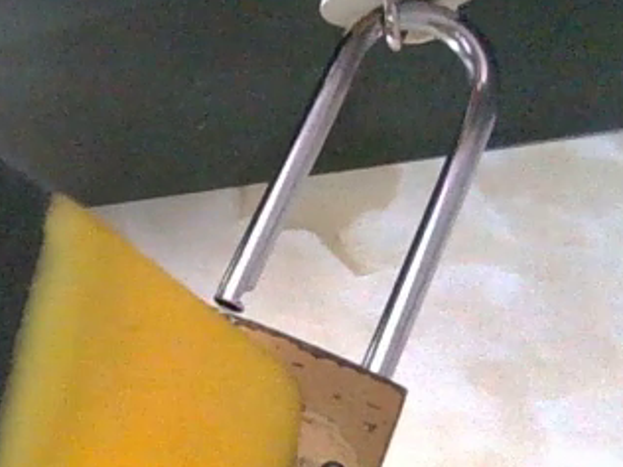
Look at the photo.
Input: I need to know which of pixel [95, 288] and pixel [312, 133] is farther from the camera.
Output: pixel [312, 133]
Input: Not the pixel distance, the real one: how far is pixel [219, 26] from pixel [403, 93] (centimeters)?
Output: about 3.7 cm
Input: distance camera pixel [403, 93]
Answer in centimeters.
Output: about 14.5 cm
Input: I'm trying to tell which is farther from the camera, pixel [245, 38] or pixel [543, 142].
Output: pixel [543, 142]
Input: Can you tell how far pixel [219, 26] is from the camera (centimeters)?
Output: about 12.6 cm
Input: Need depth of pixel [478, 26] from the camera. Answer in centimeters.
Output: about 12.5 cm
